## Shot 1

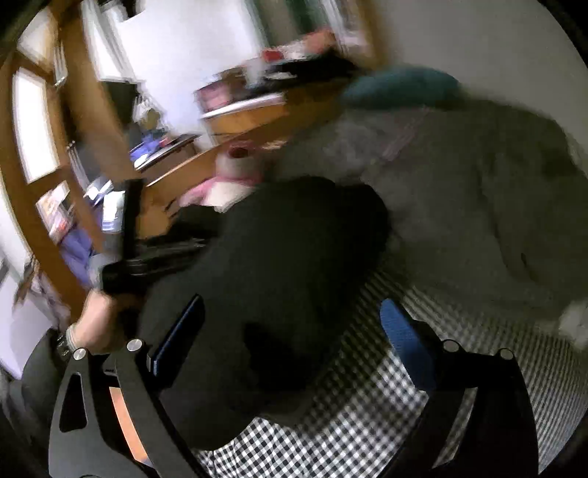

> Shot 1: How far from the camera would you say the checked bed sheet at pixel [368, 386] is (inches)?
roughly 10 inches
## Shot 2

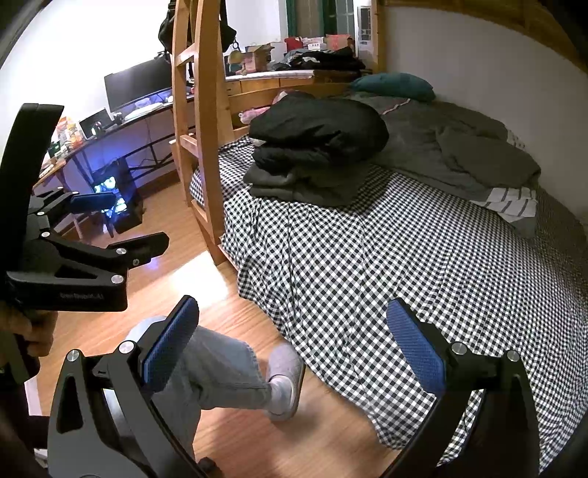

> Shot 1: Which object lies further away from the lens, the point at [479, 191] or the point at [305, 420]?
the point at [479, 191]
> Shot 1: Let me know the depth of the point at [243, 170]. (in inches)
roughly 21 inches
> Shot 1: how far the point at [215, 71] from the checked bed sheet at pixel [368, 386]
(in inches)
roughly 82 inches
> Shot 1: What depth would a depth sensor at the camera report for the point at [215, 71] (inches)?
roughly 56 inches
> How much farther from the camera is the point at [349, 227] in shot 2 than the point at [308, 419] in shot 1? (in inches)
9 inches
